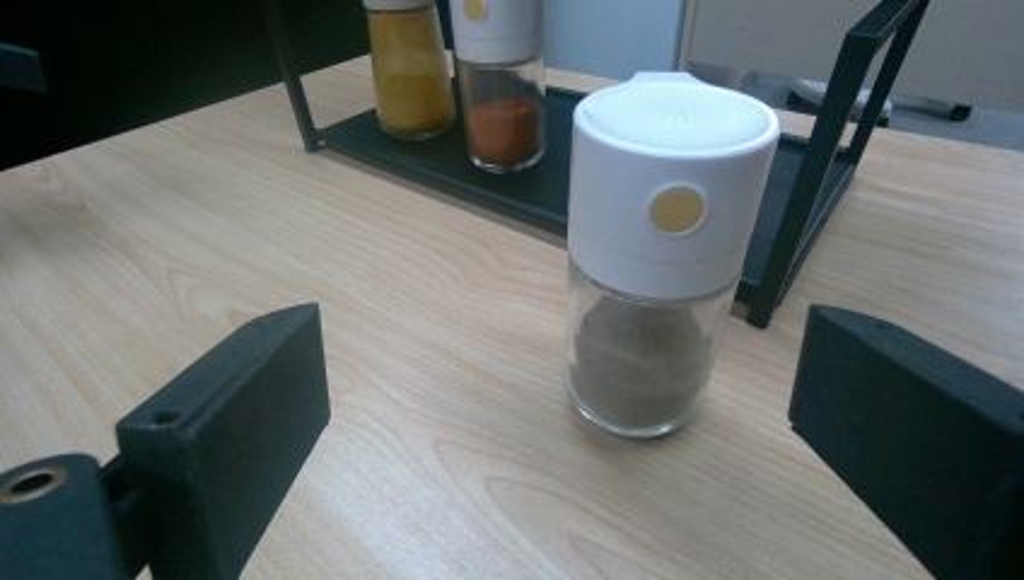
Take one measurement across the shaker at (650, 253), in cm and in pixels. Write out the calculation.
Physical span: about 5.7 cm
Edges: (568, 231), (738, 278)
Span in pixels = sqrt((738 - 568)^2 + (278 - 231)^2) = 176 px
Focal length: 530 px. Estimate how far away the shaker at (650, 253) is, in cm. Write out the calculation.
Distance = focal length * physical span / span in pixels = 530 * 5.7 / 176 = 17.2 cm
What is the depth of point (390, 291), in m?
0.31
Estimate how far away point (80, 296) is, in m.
0.32
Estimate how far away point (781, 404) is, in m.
0.24
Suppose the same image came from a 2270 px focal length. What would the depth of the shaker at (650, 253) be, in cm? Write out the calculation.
Distance = focal length * physical span / span in pixels = 2270 * 5.7 / 176 = 73.5 cm
